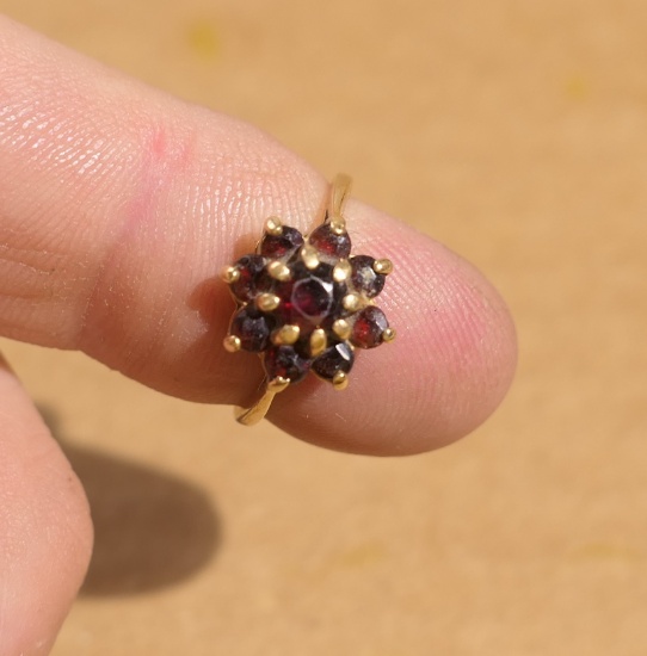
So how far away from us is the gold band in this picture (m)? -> 0.094 m
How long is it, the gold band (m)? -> 0.019 m
